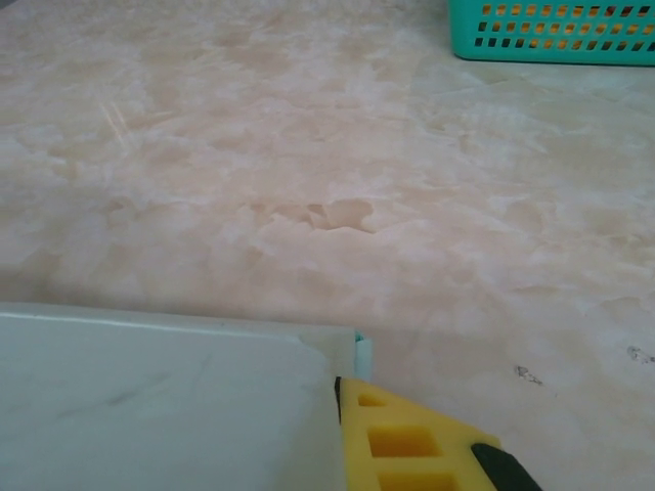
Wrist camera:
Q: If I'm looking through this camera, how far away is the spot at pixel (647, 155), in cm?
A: Somewhere near 25.6 centimetres.
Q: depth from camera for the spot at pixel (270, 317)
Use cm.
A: Roughly 20.2 centimetres from the viewpoint.
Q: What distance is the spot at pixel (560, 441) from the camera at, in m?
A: 0.157 metres, roughly.
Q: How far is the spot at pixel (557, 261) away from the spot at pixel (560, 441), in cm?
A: About 9.3 centimetres apart.
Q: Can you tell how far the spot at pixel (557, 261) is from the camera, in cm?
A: It's roughly 21.1 centimetres from the lens.
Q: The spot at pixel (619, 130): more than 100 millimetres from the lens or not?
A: yes
